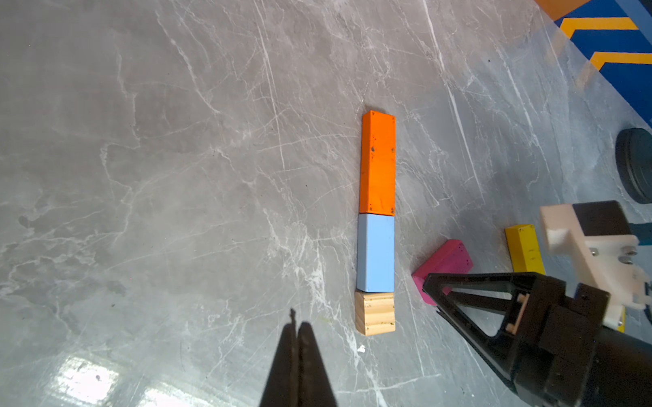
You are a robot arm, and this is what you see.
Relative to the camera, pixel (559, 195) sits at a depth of 39.2 cm.
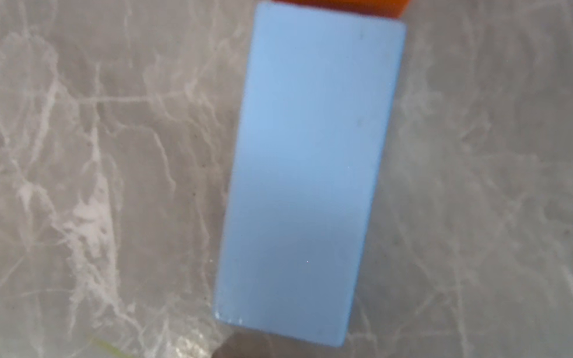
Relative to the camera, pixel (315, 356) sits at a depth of 9.3 cm.
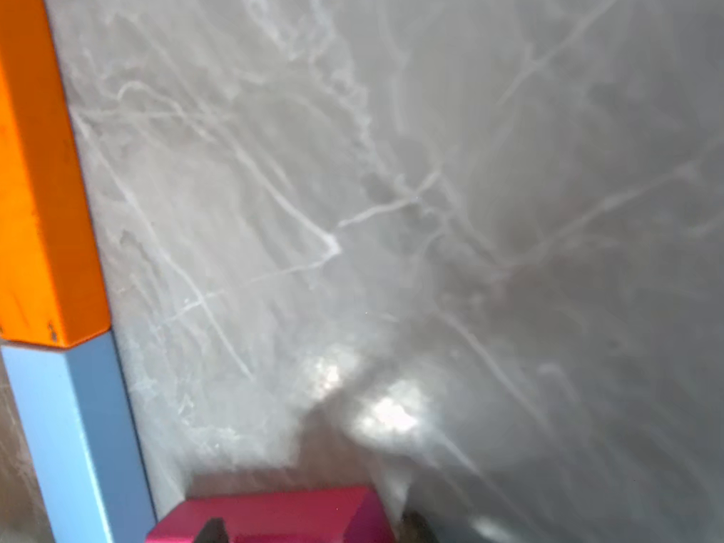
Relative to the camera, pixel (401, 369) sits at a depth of 8.9 cm.
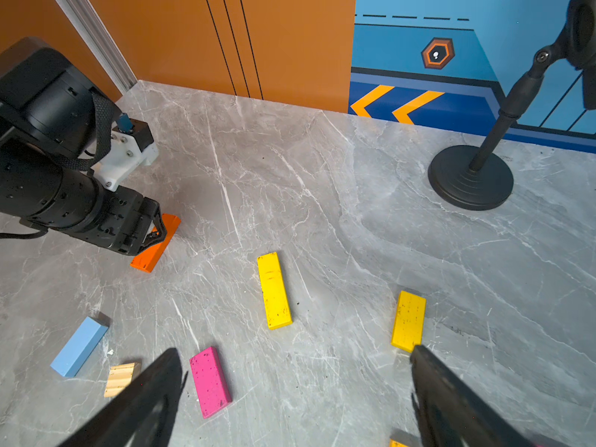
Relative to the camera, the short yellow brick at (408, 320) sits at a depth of 29.4 cm.
